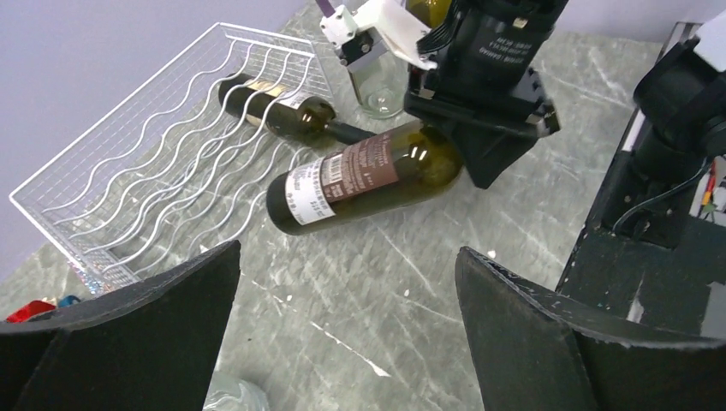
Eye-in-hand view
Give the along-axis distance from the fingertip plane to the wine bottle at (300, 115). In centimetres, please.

35 centimetres.

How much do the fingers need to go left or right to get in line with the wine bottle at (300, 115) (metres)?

0.08 metres to the left.

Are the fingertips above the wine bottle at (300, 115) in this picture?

No.

